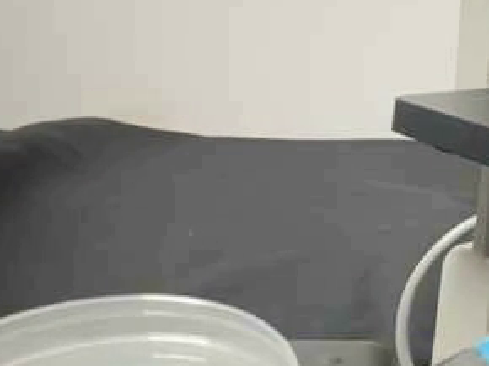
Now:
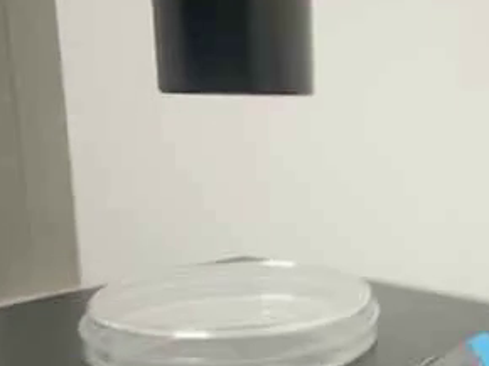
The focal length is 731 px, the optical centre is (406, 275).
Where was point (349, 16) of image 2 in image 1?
out of view
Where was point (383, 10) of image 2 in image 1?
out of view
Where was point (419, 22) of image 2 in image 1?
out of view
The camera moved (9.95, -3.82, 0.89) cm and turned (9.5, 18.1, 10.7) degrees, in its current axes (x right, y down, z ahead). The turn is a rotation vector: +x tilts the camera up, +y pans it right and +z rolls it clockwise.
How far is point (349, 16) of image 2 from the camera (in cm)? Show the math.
Same point in image 1: out of view, so can't triangulate
Estimated depth ≈ 64.3 cm
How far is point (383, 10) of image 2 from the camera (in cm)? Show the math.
Same point in image 1: out of view, so can't triangulate
Estimated depth ≈ 62.1 cm
